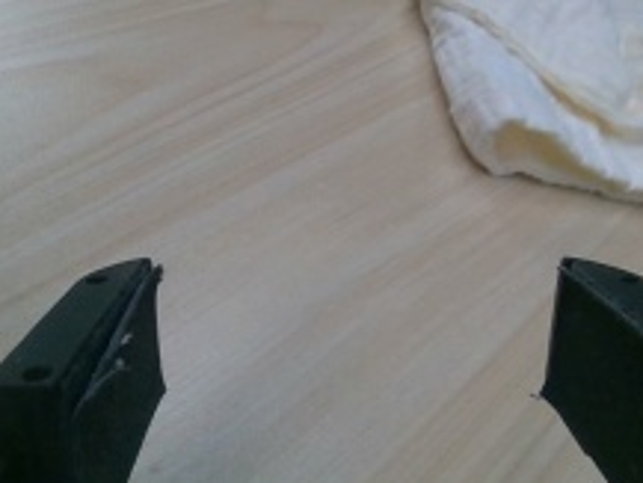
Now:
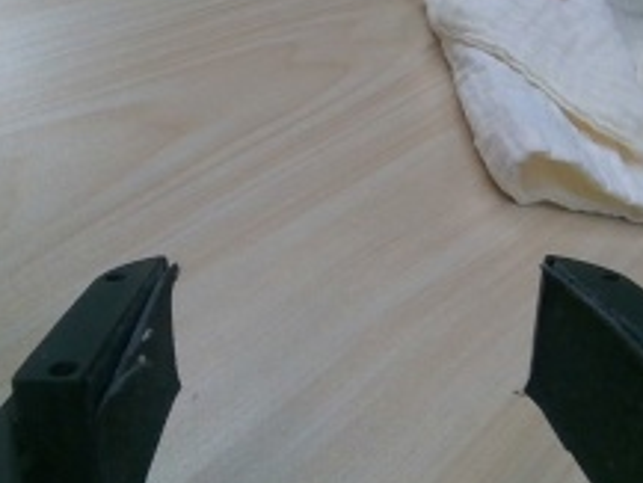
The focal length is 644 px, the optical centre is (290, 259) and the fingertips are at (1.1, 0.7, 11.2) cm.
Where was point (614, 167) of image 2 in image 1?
[592, 140]
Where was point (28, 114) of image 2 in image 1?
out of view
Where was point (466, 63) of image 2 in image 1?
[445, 28]
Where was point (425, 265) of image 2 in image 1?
[392, 234]
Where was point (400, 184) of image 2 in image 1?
[370, 149]
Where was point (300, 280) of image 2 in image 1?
[260, 245]
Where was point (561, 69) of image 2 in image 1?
[542, 37]
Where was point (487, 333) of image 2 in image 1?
[453, 307]
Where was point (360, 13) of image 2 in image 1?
out of view
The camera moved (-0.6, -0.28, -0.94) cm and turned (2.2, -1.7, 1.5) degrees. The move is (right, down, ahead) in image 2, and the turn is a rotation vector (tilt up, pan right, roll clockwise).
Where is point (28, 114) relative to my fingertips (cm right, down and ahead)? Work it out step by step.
Match in image 1: out of view, so can't triangulate
Depth ≈ 20.2 cm
Right of the camera = (x − centre x) × depth / focal length = (28 − 290) × 20.2 / 644 = -8.2 cm
Down from the camera = (y − centre y) × depth / focal length = (114 − 259) × 20.2 / 644 = -4.5 cm
From the fingertips = (right, down, depth) − fingertips = (-8.2, -4.5, 20.2) − (1.1, 0.7, 11.2) = (-9.3, -5.2, 9.0) cm
Between the fingers? no
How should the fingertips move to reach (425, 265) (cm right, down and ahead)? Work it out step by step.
Match in image 1: (392, 234)
Lens distortion: small
Without the rotation = (392, 234) rotated by (-2.2, 1.7, -1.5) degrees = (411, 256)
Disparity in x = 411 − 425 = -14 px
Pixels from centre = 411 − 290 = 121 px
Depth = (focal length × move right − pixels from centre × move ahead) / disparity = (644 × (-0.6) − 121 × (-0.94)) / (-14) = (-386.4 − (-113.74)) / (-14) = -272.66 / (-14) = 19.5 cm
Right of the camera = (x − centre x) × depth / focal length = (425 − 290) × 19.5 / 644 = 4.1 cm
Down from the camera = (y − centre y) × depth / focal length = (265 − 259) × 19.5 / 644 = 0.2 cm
From the fingertips = (right, down, depth) − fingertips = (4.1, 0.2, 19.5) − (1.1, 0.7, 11.2) = (3.0, -0.5, 8.3) cm
Between the fingers? no
